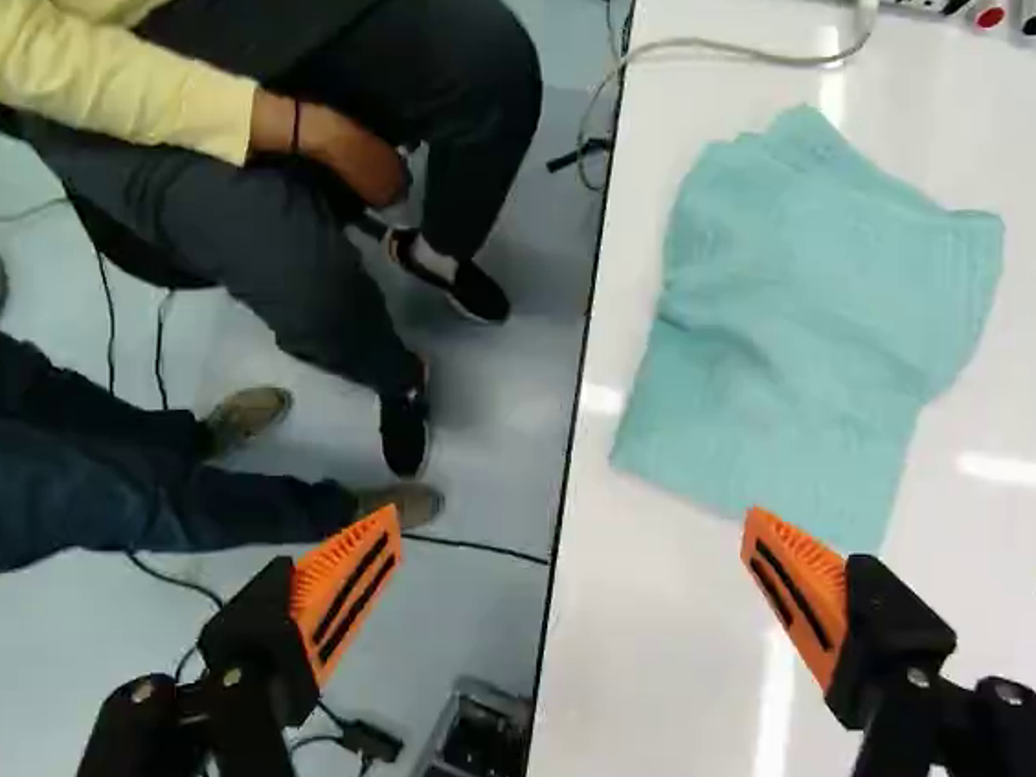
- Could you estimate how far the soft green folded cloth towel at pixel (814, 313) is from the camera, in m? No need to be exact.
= 0.24
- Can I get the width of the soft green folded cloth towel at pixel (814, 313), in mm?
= 174
